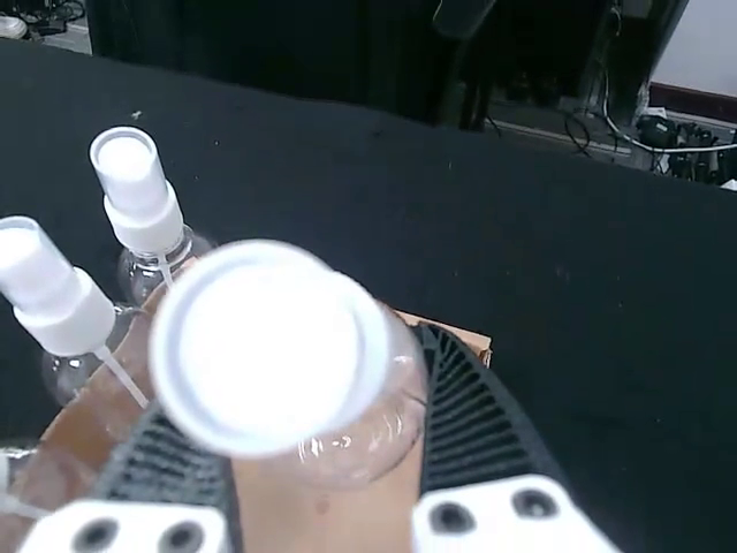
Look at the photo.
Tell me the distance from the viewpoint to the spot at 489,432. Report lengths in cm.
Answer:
9.3cm
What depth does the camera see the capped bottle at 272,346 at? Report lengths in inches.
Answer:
3.0in
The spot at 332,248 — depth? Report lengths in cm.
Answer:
32.0cm
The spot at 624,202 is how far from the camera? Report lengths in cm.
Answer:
33.3cm
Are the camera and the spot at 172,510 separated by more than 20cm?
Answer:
no
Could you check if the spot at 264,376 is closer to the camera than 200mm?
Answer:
yes
